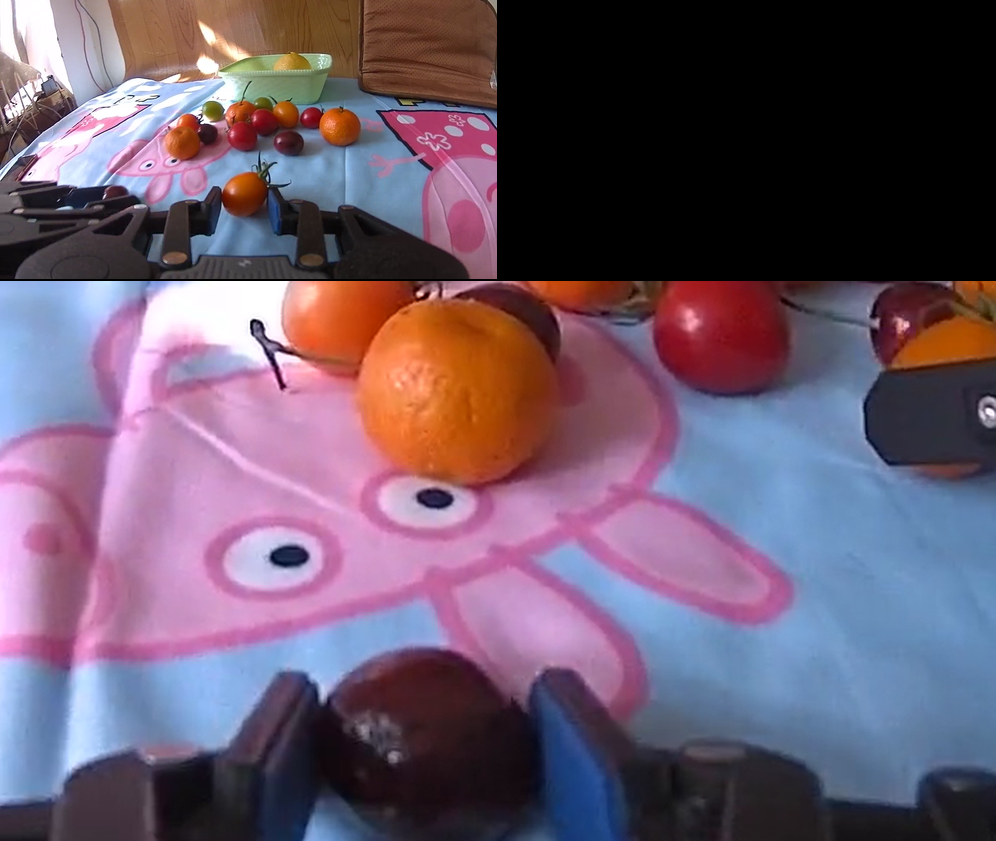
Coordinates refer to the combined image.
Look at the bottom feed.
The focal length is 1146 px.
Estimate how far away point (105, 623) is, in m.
0.188
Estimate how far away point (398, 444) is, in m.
0.216
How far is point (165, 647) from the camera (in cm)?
18.5
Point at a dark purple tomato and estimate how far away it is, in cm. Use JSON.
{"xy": [429, 751], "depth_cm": 13.7}
